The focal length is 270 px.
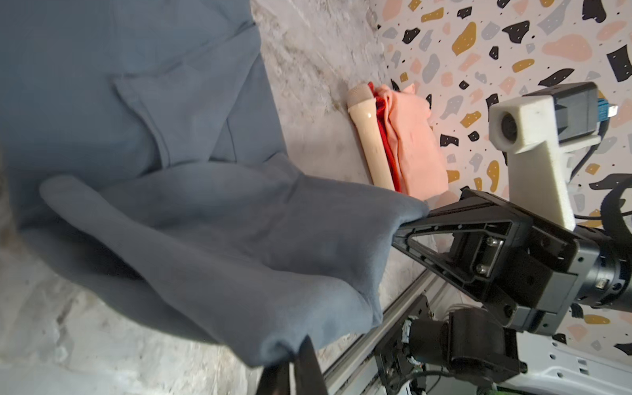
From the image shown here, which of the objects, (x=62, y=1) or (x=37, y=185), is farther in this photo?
(x=62, y=1)

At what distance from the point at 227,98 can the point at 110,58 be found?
10.0 centimetres

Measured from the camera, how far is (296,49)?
1.349ft

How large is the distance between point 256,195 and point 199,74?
12.4cm

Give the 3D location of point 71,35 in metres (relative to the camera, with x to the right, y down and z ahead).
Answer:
(-0.182, -0.113, 0.186)

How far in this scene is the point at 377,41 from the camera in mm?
660

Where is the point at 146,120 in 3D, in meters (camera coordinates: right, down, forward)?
(-0.136, -0.058, 0.204)

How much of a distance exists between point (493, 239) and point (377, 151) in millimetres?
292

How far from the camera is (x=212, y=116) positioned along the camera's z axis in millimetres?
251

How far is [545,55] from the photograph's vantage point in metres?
0.567

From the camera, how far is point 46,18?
0.177 metres

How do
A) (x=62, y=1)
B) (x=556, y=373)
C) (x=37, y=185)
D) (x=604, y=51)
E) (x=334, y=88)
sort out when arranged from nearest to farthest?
(x=37, y=185) → (x=62, y=1) → (x=556, y=373) → (x=334, y=88) → (x=604, y=51)

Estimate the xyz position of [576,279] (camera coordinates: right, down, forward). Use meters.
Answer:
(0.155, 0.046, 0.173)

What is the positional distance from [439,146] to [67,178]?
71.5 centimetres

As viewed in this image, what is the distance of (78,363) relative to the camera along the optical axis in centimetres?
16.3

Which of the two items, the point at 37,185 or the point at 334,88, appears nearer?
the point at 37,185

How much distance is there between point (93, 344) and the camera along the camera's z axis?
0.171 m

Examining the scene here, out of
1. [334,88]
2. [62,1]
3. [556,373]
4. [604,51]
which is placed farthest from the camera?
[604,51]

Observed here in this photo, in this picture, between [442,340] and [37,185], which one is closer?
[37,185]

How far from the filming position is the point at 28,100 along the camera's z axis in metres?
0.162

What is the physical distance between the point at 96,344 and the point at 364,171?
419mm

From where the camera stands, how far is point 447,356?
0.398 metres

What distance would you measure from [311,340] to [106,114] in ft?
0.698
